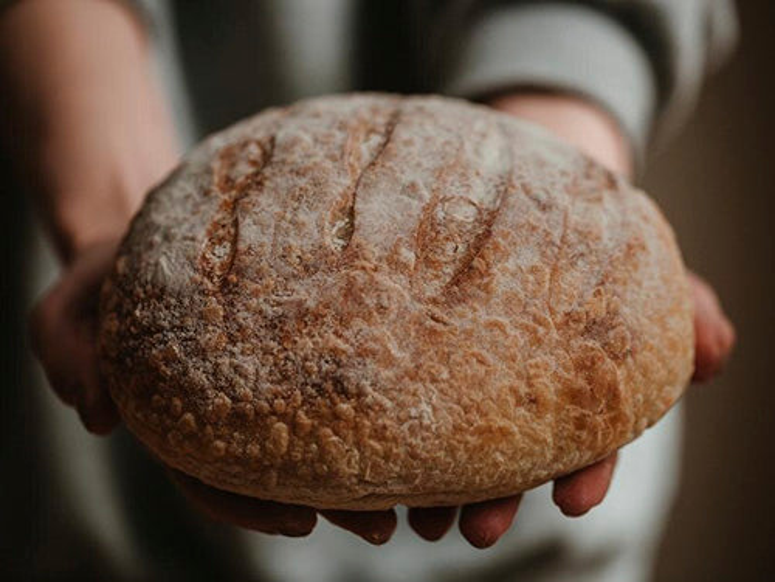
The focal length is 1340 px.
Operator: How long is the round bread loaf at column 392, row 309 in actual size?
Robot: Estimated 240 mm.
